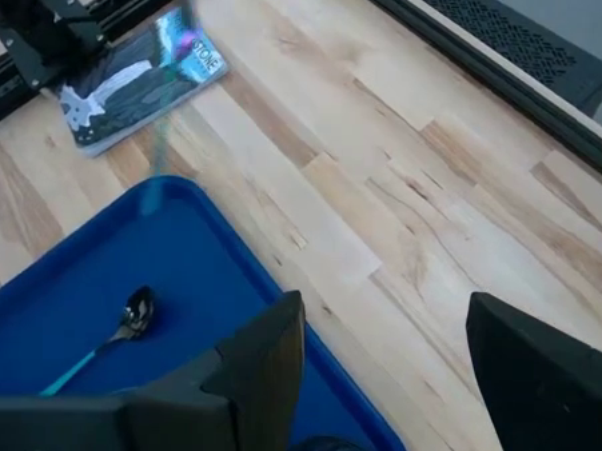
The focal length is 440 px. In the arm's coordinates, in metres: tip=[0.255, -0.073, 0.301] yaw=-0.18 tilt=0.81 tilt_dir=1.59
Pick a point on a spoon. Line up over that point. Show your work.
Spoon: at (138, 310)
Going straight down, the gripper lands at: (429, 406)
Gap right in the picture ≈ -0.290 m
Gap up in the picture ≈ 0.093 m
Picture right, in the arm's axes = (cos(yaw), sin(yaw)) = (cos(-0.18), sin(-0.18)) = (0.984, -0.179)
Picture up, in the arm's axes = (-sin(yaw), cos(yaw)) = (0.179, 0.984)
Move = gap right × picture right + gap up × picture up = -0.290 × (0.984, -0.179) + 0.093 × (0.179, 0.984) = (-0.269, 0.143) m
New position = tip + move = (0.255, -0.073) + (-0.269, 0.143) = (-0.014, 0.070) m
Distance to move = √((-0.269)² + 0.143²) = 0.305 m
Lined up before moving (within 0.02 m)? 0.305 ≥ 0.02, so no
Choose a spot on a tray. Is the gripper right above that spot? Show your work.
Tray: at (174, 250)
Going straight down, the gripper lands at: (429, 406)
Gap right in the picture ≈ -0.272 m
Gap up in the picture ≈ 0.166 m
Picture right, in the arm's axes = (cos(yaw), sin(yaw)) = (cos(-0.18), sin(-0.18)) = (0.984, -0.179)
Picture up, in the arm's axes = (-sin(yaw), cos(yaw)) = (0.179, 0.984)
Move = gap right × picture right + gap up × picture up = -0.272 × (0.984, -0.179) + 0.166 × (0.179, 0.984) = (-0.238, 0.212) m
New position = tip + move = (0.255, -0.073) + (-0.238, 0.212) = (0.017, 0.139) m
Distance to move = √((-0.238)² + 0.212²) = 0.319 m
Lined up (within 0.02 m)? 0.319 ≥ 0.02, so no
